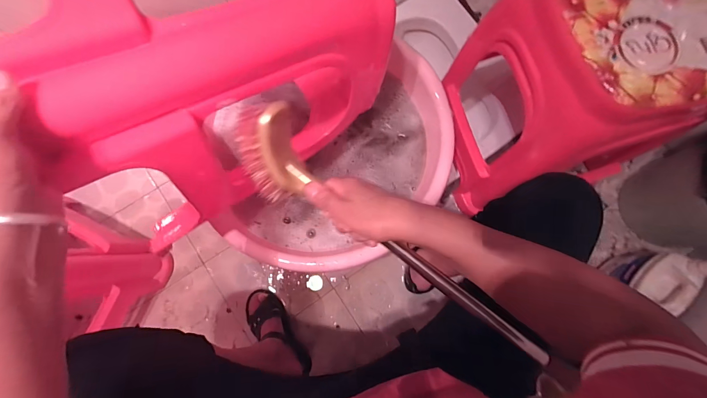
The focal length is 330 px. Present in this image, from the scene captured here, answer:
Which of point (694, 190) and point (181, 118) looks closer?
point (181, 118)

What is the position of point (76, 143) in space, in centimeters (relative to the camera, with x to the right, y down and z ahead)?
(-25.6, -5.1, 30.3)

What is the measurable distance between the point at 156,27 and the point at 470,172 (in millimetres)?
649

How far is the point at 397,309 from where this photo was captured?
84.3 cm

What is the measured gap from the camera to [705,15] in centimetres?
40.9

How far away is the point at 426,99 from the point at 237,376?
2.136 ft

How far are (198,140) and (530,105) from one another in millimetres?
499

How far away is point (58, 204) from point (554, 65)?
59.4 cm

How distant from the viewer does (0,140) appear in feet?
0.78

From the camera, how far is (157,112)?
343 millimetres

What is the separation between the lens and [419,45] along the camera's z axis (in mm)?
1033

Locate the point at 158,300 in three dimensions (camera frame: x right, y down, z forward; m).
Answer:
(-0.496, 0.259, 0.837)

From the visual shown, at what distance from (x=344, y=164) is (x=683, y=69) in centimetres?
56.8

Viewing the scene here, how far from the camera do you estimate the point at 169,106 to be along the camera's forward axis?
34.8 centimetres

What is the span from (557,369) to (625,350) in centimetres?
16.0

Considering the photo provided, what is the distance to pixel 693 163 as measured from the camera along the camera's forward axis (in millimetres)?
655

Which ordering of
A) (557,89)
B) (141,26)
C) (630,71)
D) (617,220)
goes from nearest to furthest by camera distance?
(141,26) < (630,71) < (557,89) < (617,220)

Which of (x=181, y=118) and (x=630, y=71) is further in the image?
(x=630, y=71)

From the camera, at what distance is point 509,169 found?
0.68 metres

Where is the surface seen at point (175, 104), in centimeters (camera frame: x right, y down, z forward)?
(-19.0, -10.1, 35.0)

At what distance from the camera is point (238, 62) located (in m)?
0.37

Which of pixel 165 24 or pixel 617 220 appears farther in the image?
pixel 617 220

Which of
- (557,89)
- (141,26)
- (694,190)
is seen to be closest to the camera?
(141,26)
